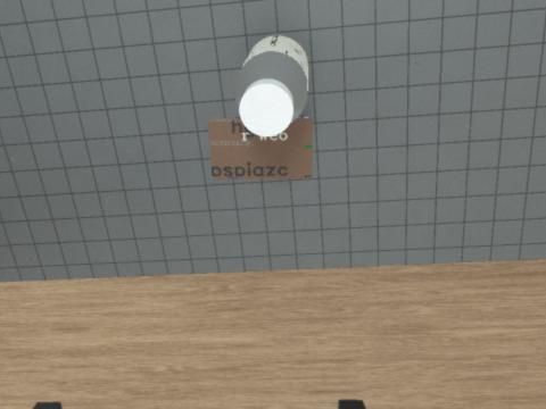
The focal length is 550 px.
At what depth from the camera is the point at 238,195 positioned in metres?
0.482

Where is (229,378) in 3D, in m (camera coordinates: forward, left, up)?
(1.509, 0.120, -0.477)

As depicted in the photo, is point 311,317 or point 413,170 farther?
point 311,317

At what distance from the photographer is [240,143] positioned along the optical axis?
46.0 cm

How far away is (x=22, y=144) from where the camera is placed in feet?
1.553

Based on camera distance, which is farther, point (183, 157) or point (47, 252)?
point (47, 252)

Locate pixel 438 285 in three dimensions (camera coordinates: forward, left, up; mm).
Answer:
(1343, -399, -196)

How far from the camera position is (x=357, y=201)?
47.7 centimetres

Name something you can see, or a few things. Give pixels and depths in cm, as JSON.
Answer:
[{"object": "card", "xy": [261, 152], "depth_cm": 46.3}, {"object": "bottle", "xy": [272, 84], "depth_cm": 30.2}]

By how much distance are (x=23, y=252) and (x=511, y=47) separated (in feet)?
1.504

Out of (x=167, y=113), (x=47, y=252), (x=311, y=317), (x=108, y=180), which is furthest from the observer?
(x=311, y=317)

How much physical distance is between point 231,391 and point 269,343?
0.659 ft

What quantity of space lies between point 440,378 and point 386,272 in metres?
0.365

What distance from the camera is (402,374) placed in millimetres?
1465

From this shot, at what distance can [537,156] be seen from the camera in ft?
1.480

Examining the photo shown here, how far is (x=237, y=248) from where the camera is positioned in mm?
504

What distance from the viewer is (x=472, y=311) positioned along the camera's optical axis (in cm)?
136.9
